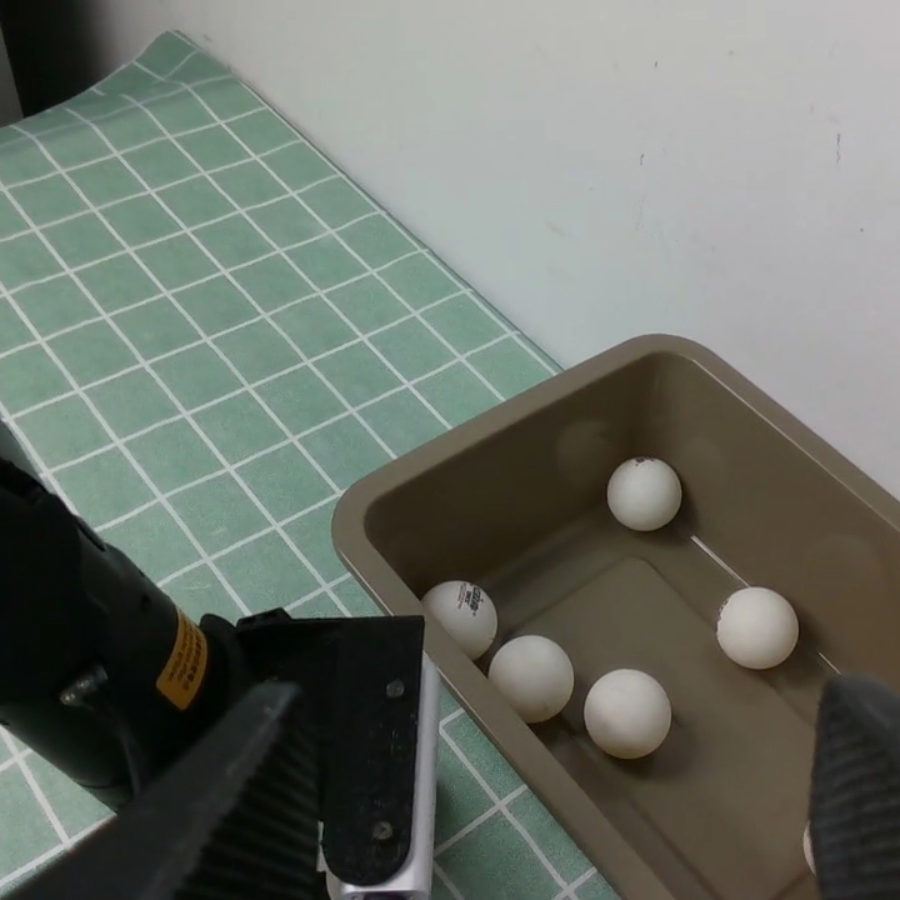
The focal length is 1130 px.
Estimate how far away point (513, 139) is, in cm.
66.3
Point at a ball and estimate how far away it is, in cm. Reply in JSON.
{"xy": [625, 704], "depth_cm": 53.0}
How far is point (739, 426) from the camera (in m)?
0.584
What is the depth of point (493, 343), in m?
0.731
